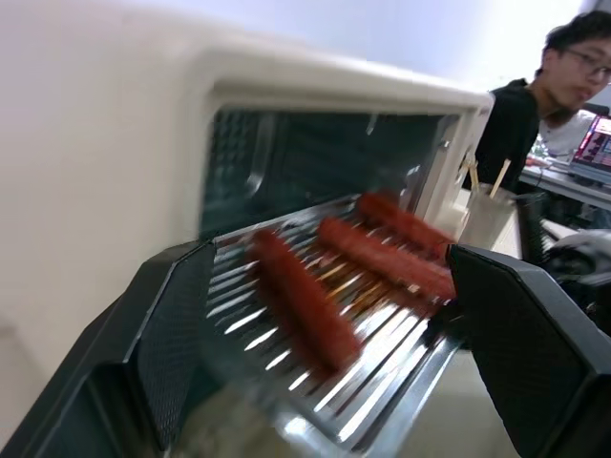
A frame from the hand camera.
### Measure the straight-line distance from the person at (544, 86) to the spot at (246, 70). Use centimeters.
114.8 centimetres

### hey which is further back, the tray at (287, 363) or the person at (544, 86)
The person

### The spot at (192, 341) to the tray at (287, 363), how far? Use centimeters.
11.0 centimetres

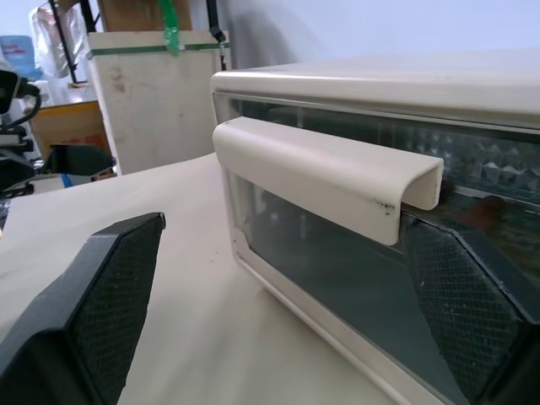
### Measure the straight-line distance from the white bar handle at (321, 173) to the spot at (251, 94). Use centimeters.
11.0 centimetres

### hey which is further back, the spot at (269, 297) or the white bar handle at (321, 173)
The spot at (269, 297)

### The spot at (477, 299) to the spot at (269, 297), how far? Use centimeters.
25.8 centimetres

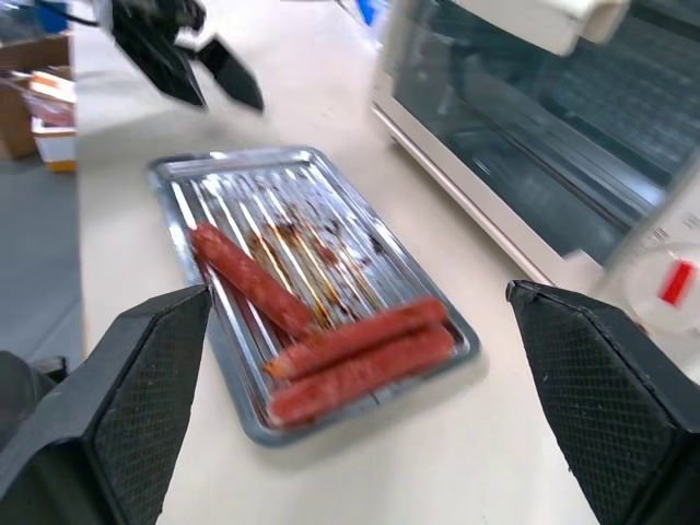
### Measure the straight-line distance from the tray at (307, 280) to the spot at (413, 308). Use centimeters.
7.6 centimetres

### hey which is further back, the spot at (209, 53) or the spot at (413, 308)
The spot at (209, 53)

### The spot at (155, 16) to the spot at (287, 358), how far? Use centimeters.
27.3 centimetres

